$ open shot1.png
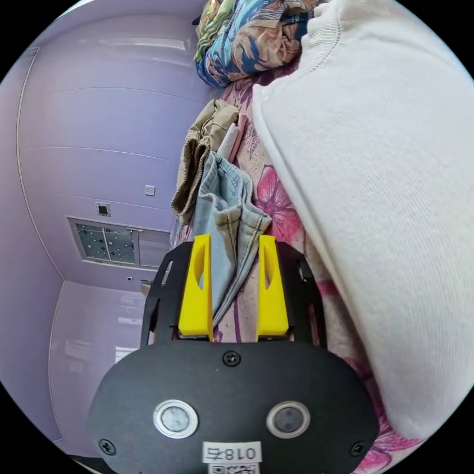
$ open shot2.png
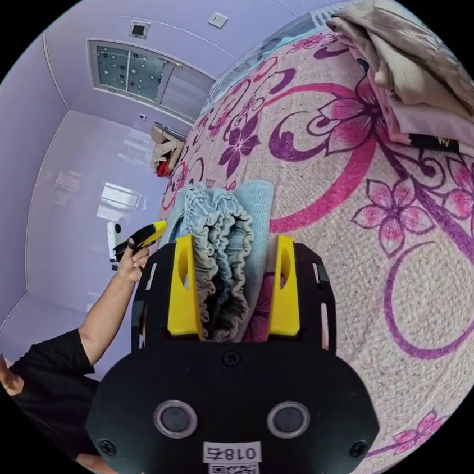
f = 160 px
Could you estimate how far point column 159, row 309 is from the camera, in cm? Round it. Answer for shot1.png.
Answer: 7 cm.
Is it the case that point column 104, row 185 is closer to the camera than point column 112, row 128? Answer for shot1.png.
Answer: No.
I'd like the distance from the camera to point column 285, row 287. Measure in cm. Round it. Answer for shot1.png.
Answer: 8 cm.
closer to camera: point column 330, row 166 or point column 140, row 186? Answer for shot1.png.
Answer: Point column 330, row 166.
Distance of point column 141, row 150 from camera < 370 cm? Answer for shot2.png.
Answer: Yes.
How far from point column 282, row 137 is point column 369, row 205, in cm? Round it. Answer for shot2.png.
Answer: 15 cm.
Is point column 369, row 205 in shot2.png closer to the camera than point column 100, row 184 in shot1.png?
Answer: Yes.
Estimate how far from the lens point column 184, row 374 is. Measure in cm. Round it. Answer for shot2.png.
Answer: 4 cm.
